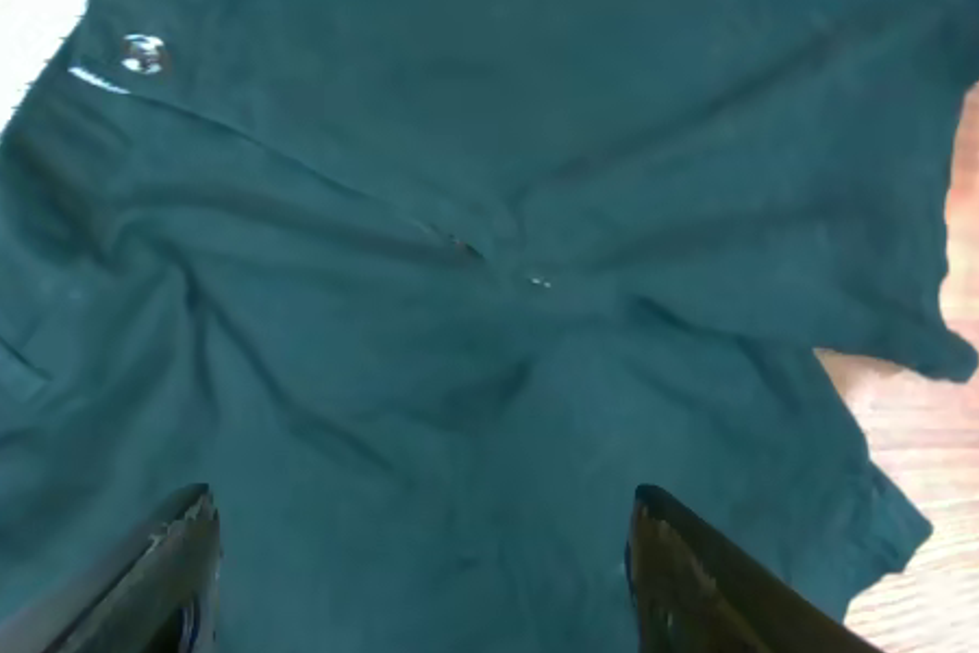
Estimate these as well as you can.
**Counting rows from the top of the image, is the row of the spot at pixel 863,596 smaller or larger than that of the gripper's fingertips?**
larger

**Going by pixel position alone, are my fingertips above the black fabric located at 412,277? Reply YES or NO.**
NO

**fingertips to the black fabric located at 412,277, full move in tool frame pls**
left: 0.7 centimetres, down: 6.0 centimetres, forward: 19.1 centimetres

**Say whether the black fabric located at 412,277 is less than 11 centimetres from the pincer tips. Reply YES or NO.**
NO

